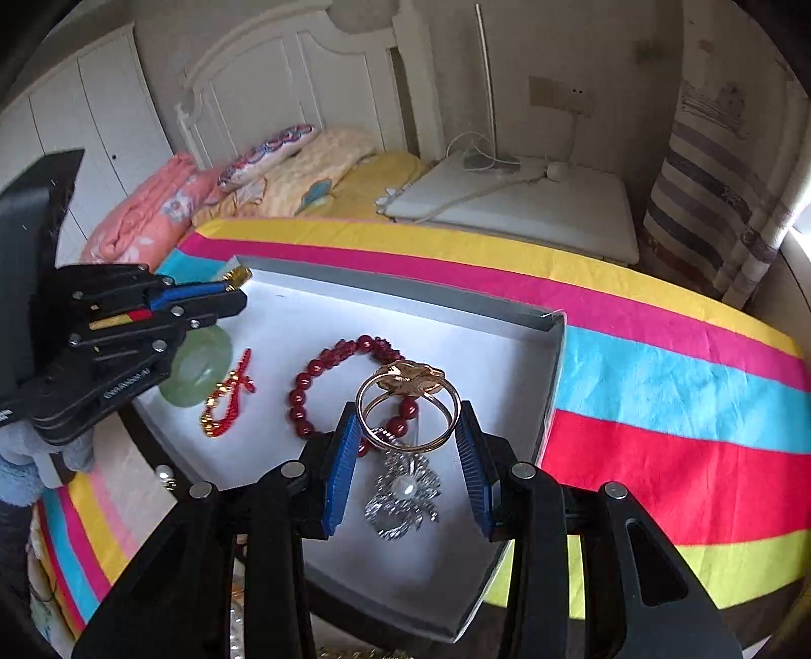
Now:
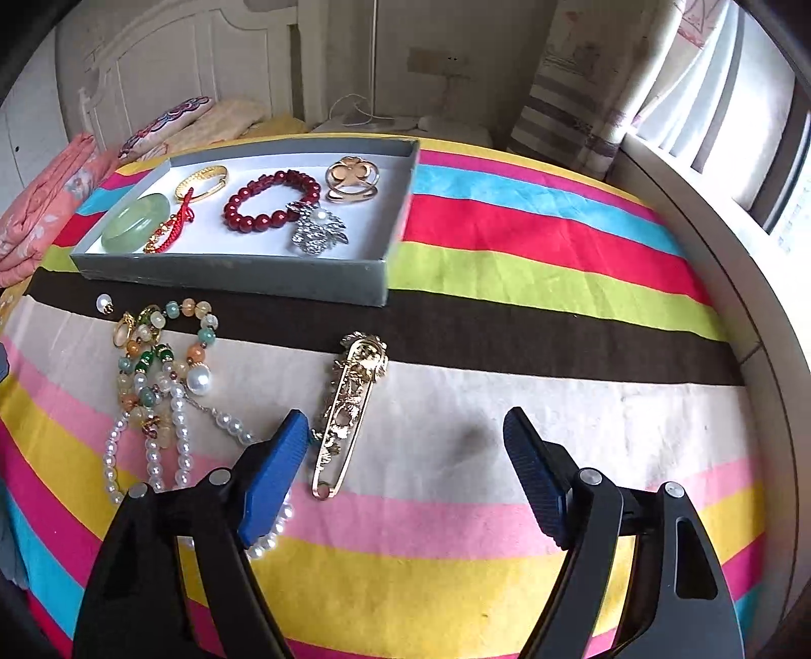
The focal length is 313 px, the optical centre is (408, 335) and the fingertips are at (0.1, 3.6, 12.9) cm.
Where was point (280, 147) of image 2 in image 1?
[369, 284]
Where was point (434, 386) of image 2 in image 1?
out of view
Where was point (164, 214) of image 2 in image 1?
[225, 367]
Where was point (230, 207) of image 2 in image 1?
[296, 396]
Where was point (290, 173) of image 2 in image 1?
[378, 343]
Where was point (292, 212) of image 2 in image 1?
[373, 443]
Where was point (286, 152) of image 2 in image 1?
[378, 289]
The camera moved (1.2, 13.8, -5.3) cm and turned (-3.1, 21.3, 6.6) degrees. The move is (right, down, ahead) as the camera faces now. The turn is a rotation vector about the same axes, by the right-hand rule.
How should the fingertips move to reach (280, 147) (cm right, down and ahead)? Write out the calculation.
Match in image 1: (369, 284)
Lens distortion: too large to triangulate
Depth by eye ~ 23.8 cm
Right of the camera ~ -12.1 cm
Down from the camera ~ -17.8 cm
From the fingertips = (right, down, depth) - fingertips = (-12.1, -17.8, 23.8) - (0.1, 3.6, 12.9) = (-12.2, -21.4, 10.9) cm
Is that point where the fingertips would close? no
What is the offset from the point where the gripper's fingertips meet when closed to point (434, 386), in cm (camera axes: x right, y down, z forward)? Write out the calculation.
Match in image 1: out of view, so can't triangulate
Depth by eye ~ 13.5 cm
Right of the camera = (x - centre x) * depth / focal length = (434 - 408) * 13.5 / 313 = 1.1 cm
Down from the camera = (y - centre y) * depth / focal length = (386 - 335) * 13.5 / 313 = 2.2 cm
From the fingertips = (right, down, depth) - fingertips = (1.1, 2.2, 13.5) - (0.1, 3.6, 12.9) = (1.0, -1.4, 0.6) cm
Is that point where the fingertips would close? maybe
